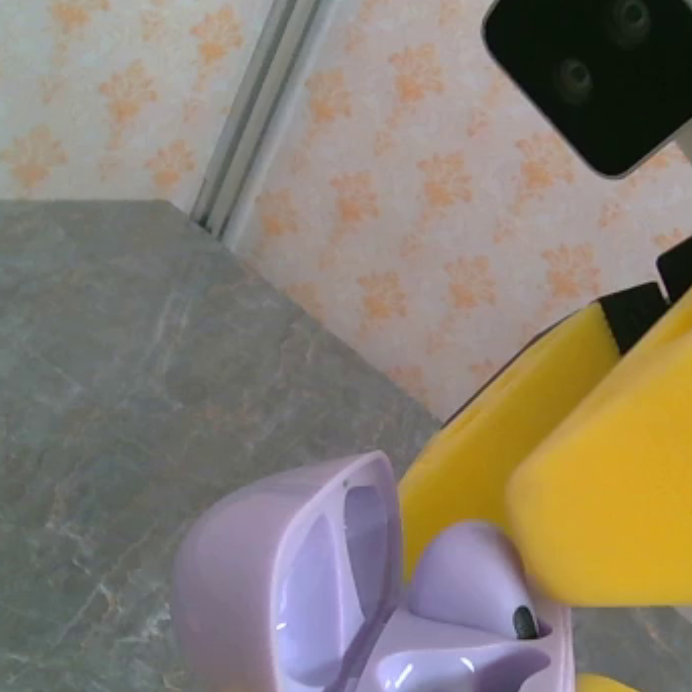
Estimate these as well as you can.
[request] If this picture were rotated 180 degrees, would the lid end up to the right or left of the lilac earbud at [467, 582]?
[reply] Right
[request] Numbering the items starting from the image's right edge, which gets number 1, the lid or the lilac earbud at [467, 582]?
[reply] The lilac earbud
